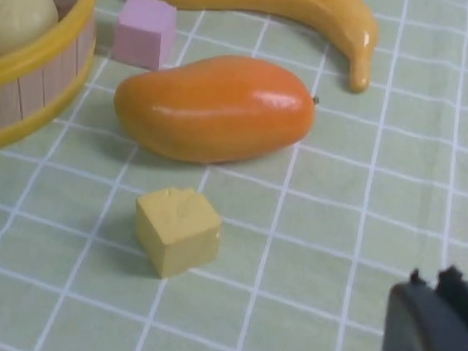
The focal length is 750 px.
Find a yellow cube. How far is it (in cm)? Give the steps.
Position in the image: (176, 219)
Edges: (164, 189), (193, 266)
Apparent span = √((193 - 164)² + (266 - 189)²) = 82 px
Real span ≈ 4.5 cm
Depth = focal length · real span / apparent span = 750 · 4.5 / 82 = 41.2 cm
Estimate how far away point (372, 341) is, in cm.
40.0
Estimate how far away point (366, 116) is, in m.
0.51
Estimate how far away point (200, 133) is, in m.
0.45
